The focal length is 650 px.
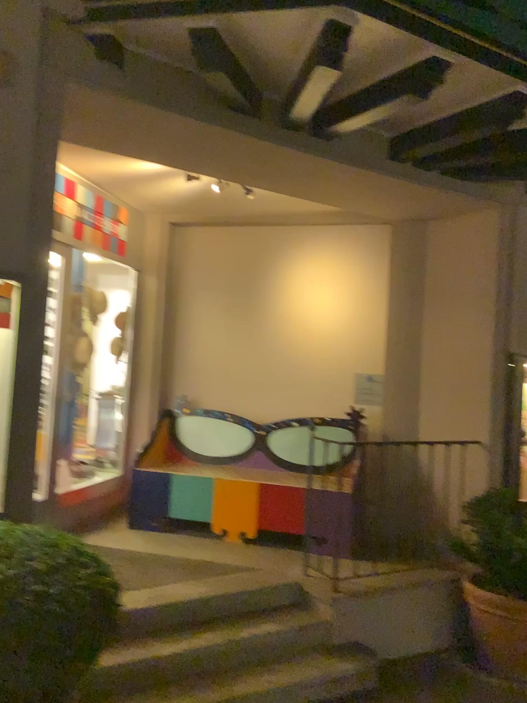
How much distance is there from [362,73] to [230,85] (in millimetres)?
645

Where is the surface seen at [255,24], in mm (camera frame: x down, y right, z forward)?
(-1359, -34, 2670)

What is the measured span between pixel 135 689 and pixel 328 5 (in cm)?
308

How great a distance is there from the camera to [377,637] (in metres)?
3.90

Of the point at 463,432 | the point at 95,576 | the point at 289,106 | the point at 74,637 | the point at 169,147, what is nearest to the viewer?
the point at 74,637

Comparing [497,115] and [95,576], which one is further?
[497,115]

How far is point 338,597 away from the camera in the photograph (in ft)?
12.5

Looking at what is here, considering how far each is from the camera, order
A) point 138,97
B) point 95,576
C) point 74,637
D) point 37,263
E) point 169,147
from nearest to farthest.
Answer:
point 74,637 < point 95,576 < point 37,263 < point 138,97 < point 169,147

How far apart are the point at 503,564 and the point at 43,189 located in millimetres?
3078

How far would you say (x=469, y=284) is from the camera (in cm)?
461

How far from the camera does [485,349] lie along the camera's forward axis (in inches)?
176

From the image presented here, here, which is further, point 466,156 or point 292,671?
point 466,156

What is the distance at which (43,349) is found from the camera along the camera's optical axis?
2.77m

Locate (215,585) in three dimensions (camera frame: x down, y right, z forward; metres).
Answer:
(1.34, -0.27, 3.77)

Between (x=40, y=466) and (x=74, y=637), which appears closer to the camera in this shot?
(x=74, y=637)

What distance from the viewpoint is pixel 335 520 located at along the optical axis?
433cm

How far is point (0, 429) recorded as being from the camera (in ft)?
8.79

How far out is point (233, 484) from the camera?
475cm

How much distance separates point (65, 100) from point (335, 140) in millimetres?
1420

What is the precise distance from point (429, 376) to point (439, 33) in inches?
106

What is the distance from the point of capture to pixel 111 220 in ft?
16.2

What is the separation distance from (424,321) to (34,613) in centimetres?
370

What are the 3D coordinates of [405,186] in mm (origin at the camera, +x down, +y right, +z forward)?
(-1049, 905, 4130)
